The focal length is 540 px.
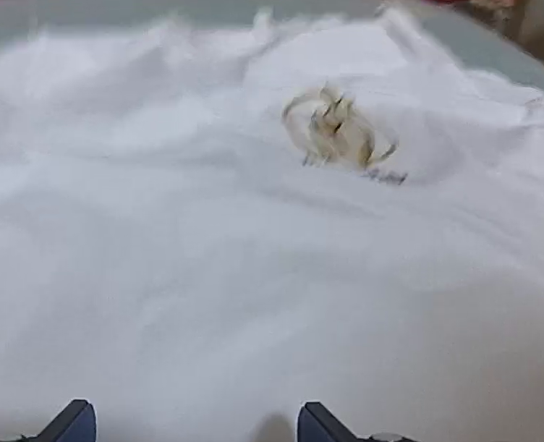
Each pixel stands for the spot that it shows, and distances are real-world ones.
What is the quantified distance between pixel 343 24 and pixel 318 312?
12.71 inches

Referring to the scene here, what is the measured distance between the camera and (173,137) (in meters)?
0.32

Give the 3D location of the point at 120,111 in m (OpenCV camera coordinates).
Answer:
(-0.097, -0.074, 0.340)

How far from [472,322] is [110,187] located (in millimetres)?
190

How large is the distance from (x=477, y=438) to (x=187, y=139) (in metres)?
0.23

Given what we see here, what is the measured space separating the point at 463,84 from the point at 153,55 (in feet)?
0.91

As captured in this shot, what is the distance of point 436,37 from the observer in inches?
27.52

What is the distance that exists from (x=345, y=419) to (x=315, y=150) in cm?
18.7

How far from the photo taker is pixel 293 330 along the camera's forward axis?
0.21 m

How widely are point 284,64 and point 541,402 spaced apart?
0.31 m

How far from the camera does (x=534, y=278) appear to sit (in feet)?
0.90

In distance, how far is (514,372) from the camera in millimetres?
220

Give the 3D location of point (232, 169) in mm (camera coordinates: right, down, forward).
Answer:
(-21, -29, 299)

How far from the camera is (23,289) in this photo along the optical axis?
8.04 inches

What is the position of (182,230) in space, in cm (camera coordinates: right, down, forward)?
(-4.2, 0.4, 25.1)

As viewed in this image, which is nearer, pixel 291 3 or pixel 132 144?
pixel 132 144

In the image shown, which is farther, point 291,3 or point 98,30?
point 291,3

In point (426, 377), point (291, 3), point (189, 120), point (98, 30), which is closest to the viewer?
point (426, 377)

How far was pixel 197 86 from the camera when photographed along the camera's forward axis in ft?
1.27

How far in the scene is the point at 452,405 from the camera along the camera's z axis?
199 millimetres

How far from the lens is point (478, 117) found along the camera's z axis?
0.44 metres

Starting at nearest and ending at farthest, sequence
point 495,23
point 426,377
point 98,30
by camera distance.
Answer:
point 426,377 → point 98,30 → point 495,23

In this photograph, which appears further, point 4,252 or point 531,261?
point 531,261
